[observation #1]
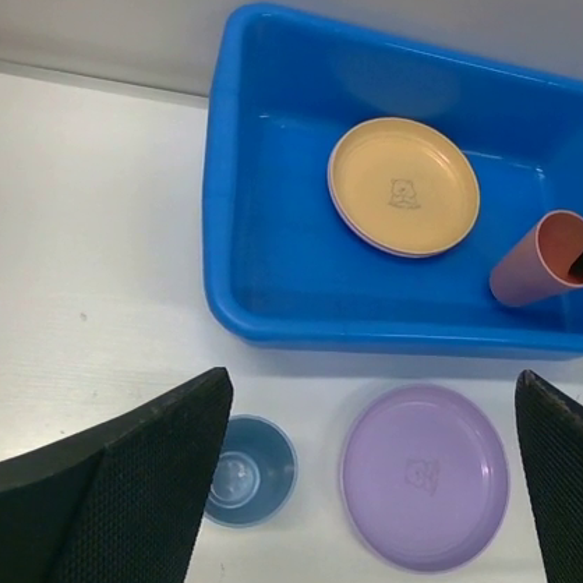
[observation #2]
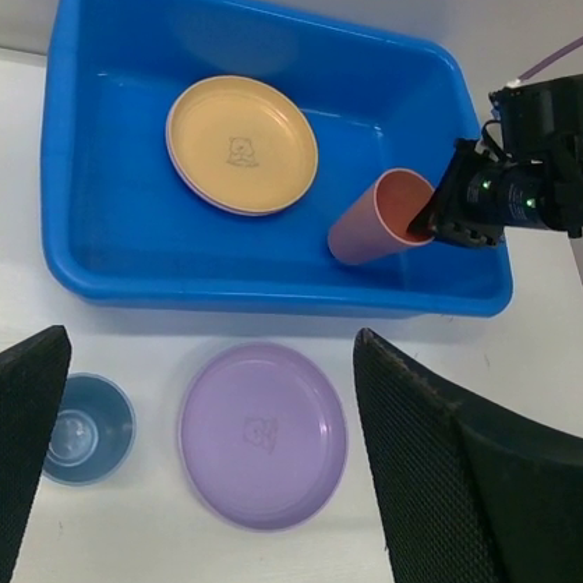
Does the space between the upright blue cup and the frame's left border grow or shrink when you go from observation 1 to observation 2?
shrink
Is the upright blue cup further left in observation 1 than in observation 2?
no
